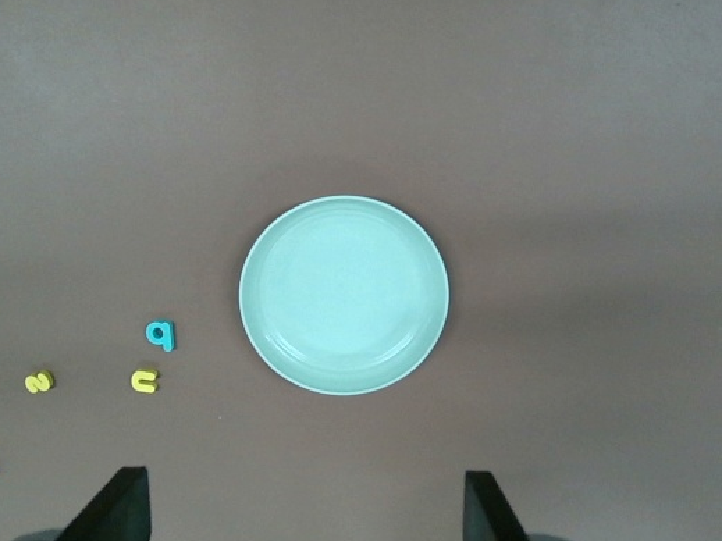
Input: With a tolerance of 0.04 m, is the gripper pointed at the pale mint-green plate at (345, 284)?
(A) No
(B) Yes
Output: B
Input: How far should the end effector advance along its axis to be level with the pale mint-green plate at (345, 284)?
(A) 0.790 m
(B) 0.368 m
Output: B
